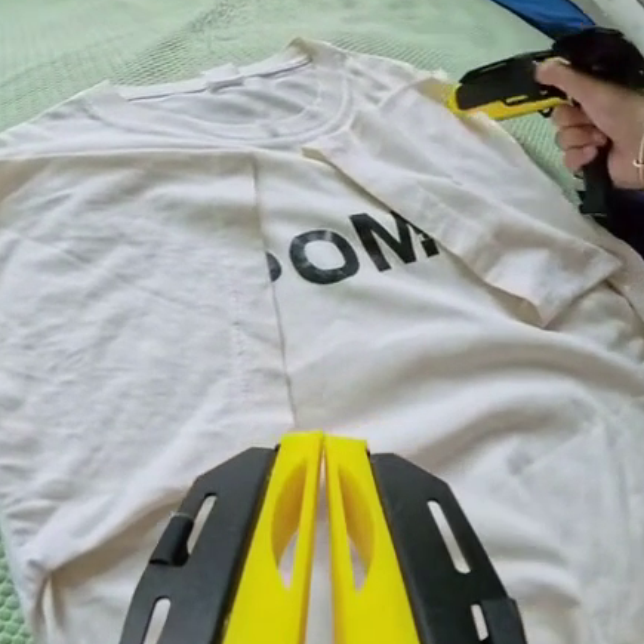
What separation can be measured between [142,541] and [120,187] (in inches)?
9.32

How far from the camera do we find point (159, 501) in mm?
187

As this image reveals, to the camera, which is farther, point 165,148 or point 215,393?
point 165,148

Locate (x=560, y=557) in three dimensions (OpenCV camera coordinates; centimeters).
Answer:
(15.9, 14.1, 21.3)

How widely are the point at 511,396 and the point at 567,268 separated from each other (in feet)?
0.485

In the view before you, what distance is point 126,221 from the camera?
0.270m

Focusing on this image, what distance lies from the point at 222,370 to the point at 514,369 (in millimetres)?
196

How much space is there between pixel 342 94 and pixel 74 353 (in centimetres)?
34.3

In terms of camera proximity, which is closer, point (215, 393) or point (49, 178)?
point (215, 393)

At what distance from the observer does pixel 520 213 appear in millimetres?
356

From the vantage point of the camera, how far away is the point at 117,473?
19.0 cm

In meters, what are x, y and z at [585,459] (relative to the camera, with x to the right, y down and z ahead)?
(0.194, 0.087, 0.257)

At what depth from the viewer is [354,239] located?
0.303 metres

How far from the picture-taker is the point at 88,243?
25.4 cm

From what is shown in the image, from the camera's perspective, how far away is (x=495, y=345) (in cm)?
28.1

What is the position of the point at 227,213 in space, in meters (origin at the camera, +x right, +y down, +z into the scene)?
(-0.064, -0.077, 0.291)

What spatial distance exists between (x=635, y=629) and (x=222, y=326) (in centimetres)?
37.4

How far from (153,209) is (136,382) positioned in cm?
12.8

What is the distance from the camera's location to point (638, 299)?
339mm

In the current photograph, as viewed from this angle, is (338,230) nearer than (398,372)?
No

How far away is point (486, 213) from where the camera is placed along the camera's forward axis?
1.132 ft
